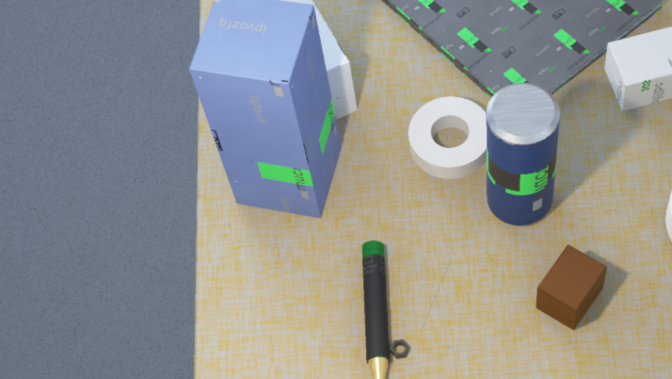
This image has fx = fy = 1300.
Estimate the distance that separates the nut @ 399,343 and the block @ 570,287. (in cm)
14 centimetres
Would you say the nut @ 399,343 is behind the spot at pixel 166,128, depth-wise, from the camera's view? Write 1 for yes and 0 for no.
0
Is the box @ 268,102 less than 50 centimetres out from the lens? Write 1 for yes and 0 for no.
0
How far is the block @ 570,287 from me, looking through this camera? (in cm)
97 centimetres
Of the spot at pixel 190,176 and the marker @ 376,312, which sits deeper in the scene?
the spot at pixel 190,176
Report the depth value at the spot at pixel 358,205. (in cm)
107 centimetres
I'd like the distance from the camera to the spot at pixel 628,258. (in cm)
102 centimetres
